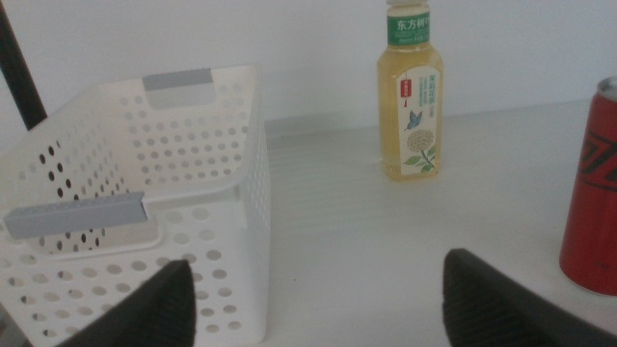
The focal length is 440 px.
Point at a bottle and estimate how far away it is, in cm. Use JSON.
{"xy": [410, 66], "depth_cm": 42.7}
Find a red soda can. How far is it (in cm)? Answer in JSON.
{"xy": [588, 259], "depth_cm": 31.4}
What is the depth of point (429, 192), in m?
0.488
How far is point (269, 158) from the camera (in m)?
0.563
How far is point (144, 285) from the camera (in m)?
0.099
